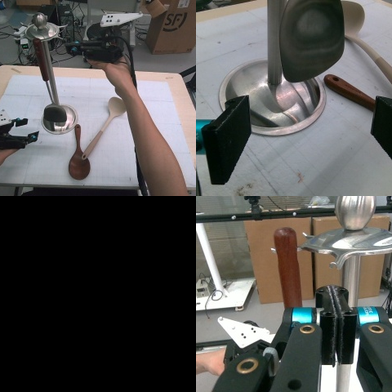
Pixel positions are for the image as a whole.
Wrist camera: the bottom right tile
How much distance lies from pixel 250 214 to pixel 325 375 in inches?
36.47

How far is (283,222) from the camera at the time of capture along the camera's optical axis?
169.7 centimetres

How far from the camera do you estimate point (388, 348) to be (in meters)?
0.056

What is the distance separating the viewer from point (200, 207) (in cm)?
235.3

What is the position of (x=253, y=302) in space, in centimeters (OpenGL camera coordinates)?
(-46.7, -10.1, -215.0)

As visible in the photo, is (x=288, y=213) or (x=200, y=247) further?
(x=200, y=247)

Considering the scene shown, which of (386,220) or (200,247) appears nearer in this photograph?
(386,220)

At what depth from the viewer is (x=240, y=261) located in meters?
2.668

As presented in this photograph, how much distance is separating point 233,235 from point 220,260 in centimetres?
41.5

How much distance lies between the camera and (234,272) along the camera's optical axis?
2.750 meters

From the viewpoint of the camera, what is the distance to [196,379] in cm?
129.7

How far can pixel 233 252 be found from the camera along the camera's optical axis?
2.611 m

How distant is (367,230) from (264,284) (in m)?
1.894

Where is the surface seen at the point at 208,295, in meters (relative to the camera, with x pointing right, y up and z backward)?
(-1.006, -0.024, -2.223)

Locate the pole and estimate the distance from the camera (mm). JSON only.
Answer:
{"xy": [351, 282], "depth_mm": 159}

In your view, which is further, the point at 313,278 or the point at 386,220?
the point at 313,278

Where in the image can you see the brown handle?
[287,270]

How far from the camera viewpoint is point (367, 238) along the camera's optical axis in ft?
0.412

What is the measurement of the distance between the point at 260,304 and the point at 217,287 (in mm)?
573
